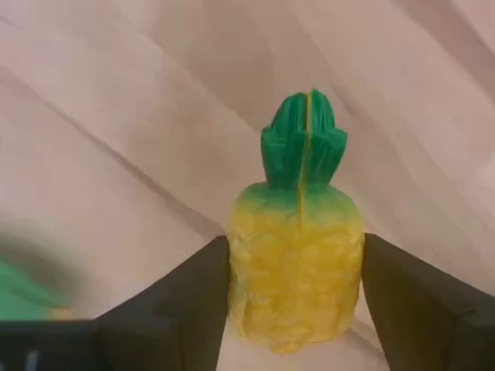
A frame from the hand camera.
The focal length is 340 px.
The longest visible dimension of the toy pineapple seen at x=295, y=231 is 7.4 cm.
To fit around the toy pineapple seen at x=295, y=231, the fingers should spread 3.9 cm.
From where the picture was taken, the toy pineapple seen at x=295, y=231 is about 9.3 cm away.
